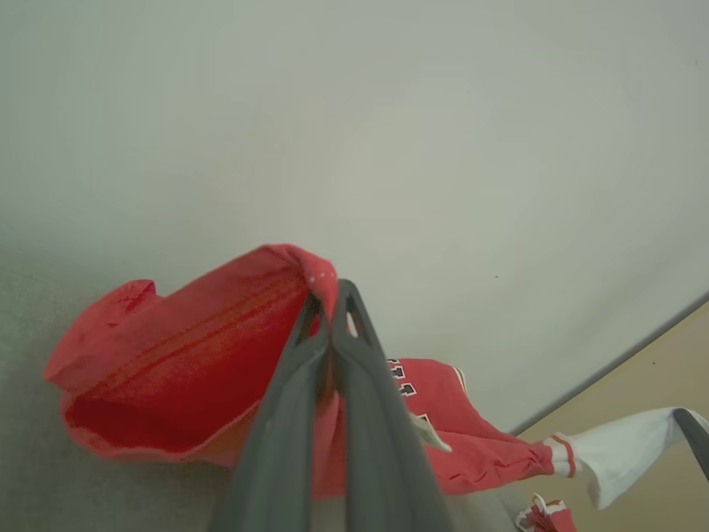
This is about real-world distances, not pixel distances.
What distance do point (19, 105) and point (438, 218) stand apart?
1.493 feet

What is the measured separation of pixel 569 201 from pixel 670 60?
217mm

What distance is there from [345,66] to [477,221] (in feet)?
0.956

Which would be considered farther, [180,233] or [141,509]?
[180,233]

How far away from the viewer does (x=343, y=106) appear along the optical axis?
1.203 feet

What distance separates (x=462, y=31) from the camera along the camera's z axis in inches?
14.94

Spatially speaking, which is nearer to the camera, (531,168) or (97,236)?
(97,236)

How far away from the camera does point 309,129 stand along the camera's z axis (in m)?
0.364

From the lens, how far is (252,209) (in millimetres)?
384

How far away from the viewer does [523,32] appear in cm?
40.9

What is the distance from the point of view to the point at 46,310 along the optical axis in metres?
0.198

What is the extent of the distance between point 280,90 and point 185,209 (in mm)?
147

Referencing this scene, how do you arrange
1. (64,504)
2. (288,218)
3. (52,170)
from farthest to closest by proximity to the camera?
(288,218)
(52,170)
(64,504)

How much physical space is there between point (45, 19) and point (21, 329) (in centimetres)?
22.1

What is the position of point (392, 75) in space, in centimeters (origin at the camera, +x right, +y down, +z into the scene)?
(3.9, -19.4, 37.3)

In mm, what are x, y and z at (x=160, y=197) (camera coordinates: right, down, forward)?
(-187, -67, 332)

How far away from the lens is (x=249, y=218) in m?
0.386

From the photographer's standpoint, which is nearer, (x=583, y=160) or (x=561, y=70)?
(x=561, y=70)

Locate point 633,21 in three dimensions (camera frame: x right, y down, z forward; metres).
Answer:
(0.336, -0.296, 0.445)

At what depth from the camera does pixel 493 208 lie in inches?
20.84

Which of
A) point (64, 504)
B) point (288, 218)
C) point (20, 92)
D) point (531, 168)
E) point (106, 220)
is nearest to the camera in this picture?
point (64, 504)

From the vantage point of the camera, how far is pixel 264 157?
1.174 ft

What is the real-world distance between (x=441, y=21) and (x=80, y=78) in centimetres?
33.0
